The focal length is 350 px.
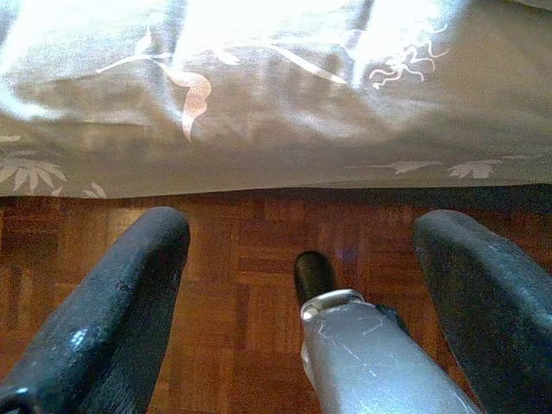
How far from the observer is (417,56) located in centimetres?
24.1

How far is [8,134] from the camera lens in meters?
0.292

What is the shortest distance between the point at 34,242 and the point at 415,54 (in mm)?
792

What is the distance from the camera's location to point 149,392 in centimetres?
7.4

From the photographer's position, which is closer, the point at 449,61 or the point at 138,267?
the point at 138,267

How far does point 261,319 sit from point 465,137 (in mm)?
525

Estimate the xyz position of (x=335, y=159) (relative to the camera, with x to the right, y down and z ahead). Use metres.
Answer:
(0.051, -0.040, 0.298)

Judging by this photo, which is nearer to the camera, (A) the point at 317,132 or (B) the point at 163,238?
(B) the point at 163,238

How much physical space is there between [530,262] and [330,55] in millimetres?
217

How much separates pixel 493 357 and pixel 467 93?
22.5 cm

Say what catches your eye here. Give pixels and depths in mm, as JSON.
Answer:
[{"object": "parquet floor", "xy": [250, 285], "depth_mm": 681}]

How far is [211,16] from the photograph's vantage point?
257 mm

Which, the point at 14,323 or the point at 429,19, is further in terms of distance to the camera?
the point at 14,323

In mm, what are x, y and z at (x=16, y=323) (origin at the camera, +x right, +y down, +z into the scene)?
(-539, 245, 715)

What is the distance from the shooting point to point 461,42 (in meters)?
0.233

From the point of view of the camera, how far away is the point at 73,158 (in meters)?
0.317

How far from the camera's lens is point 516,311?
6.3 centimetres

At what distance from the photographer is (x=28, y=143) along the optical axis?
0.298 m
